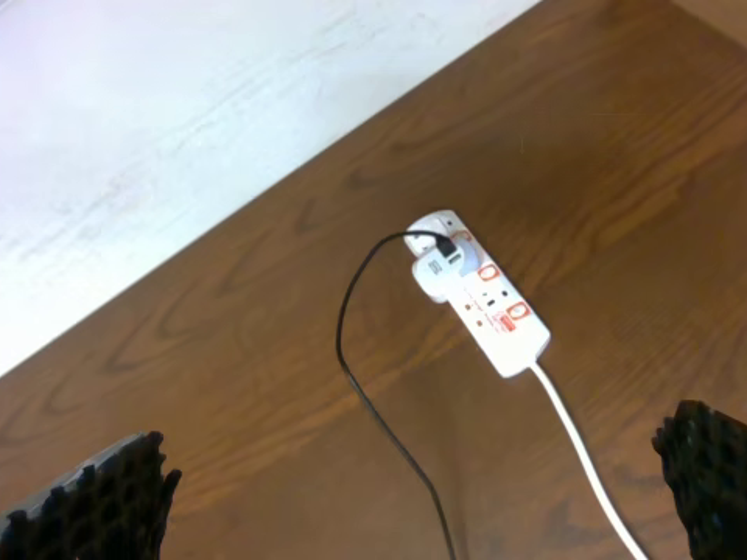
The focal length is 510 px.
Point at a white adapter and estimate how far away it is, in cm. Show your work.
Pixel: (467, 282)
Endpoints: (415, 222), (531, 364)
Size in the image = √((531 - 415)² + (364 - 222)²) = 183 px
Actual size ≈ 20.6 cm
Depth = focal length × actual size / size in the image = 510 × 20.6 / 183 = 57.4 cm
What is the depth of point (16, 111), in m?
0.504
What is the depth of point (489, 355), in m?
0.513
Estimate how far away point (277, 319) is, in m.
0.640
